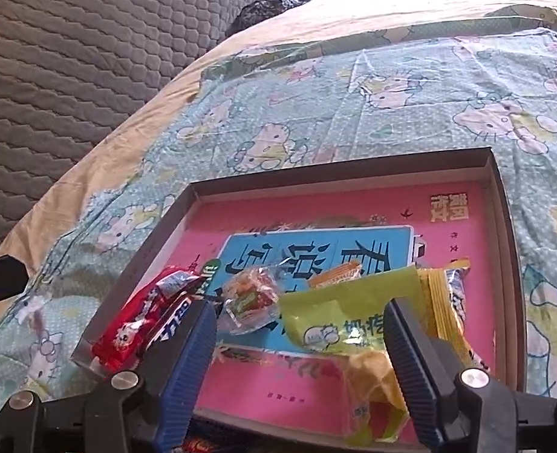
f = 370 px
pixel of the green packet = (x=343, y=317)
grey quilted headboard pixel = (x=3, y=60)
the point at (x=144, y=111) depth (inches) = 29.4
